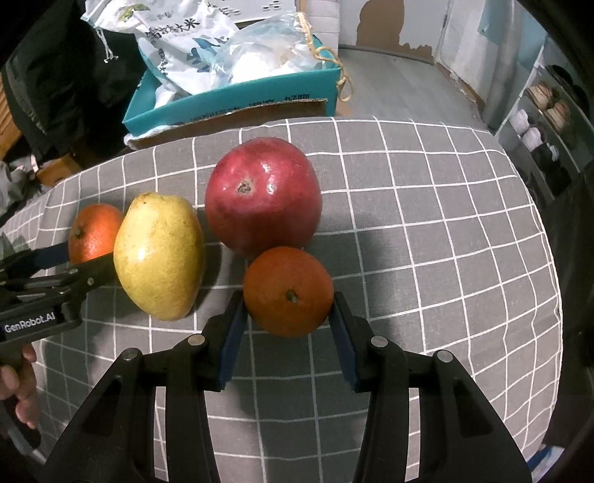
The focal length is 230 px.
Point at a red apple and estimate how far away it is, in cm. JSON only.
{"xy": [263, 200], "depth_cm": 10.9}
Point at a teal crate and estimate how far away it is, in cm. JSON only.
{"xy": [312, 84], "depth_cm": 27.8}
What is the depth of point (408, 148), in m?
0.170
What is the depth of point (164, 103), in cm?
31.6
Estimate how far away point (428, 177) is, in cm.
16.6
